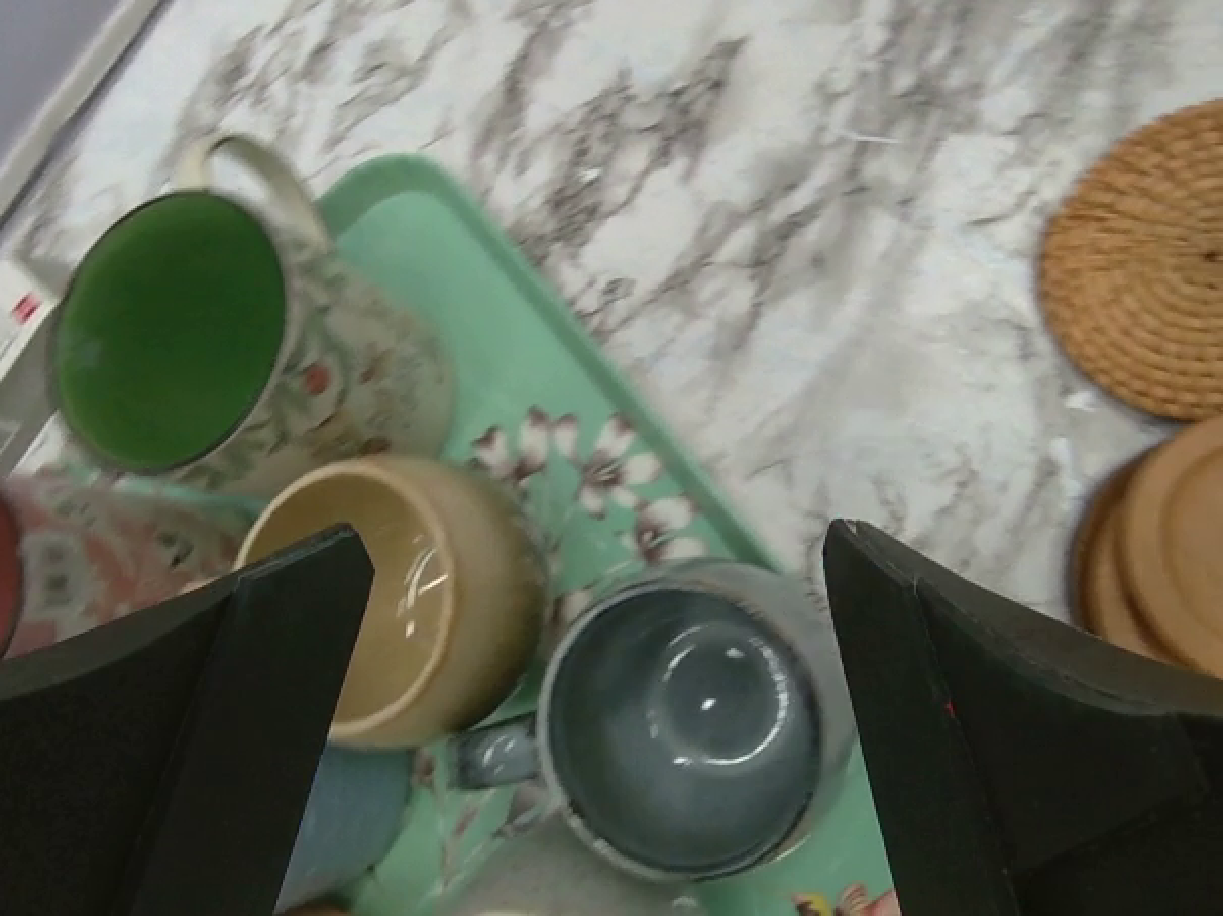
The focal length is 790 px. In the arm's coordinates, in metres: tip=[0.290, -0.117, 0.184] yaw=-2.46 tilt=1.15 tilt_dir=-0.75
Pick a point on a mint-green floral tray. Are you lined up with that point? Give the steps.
Mint-green floral tray: at (614, 493)
Where the gripper would land if lowered vertically: (689, 572)
Gap right in the picture ≈ -0.051 m
Gap up in the picture ≈ 0.042 m
Picture right, in the arm's axes = (cos(yaw), sin(yaw)) = (cos(-2.46), sin(-2.46)) = (-0.777, -0.630)
Picture up, in the arm's axes = (-sin(yaw), cos(yaw)) = (0.630, -0.777)
Move = gap right × picture right + gap up × picture up = -0.051 × (-0.777, -0.630) + 0.042 × (0.630, -0.777) = (0.066, -0.001) m
Goal = tip + move = (0.290, -0.117) + (0.066, -0.001) = (0.356, -0.118) m
Distance to move = √(0.066² + (-0.001)²) = 0.066 m
Lined up (within 0.02 m)? 0.066 ≥ 0.02, so no
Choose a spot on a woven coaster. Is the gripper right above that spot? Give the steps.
Woven coaster: at (1157, 249)
Where the gripper would land if lowered vertically: (689, 572)
Gap right in the picture ≈ 0.151 m
Gap up in the picture ≈ 0.110 m
Picture right, in the arm's axes = (cos(yaw), sin(yaw)) = (cos(-2.46), sin(-2.46)) = (-0.777, -0.630)
Picture up, in the arm's axes = (-sin(yaw), cos(yaw)) = (0.630, -0.777)
Move = gap right × picture right + gap up × picture up = 0.151 × (-0.777, -0.630) + 0.110 × (0.630, -0.777) = (-0.048, -0.181) m
Goal = tip + move = (0.290, -0.117) + (-0.048, -0.181) = (0.242, -0.298) m
Distance to move = √((-0.048)² + (-0.181)²) = 0.187 m
Lined up (within 0.02 m)? 0.187 ≥ 0.02, so no
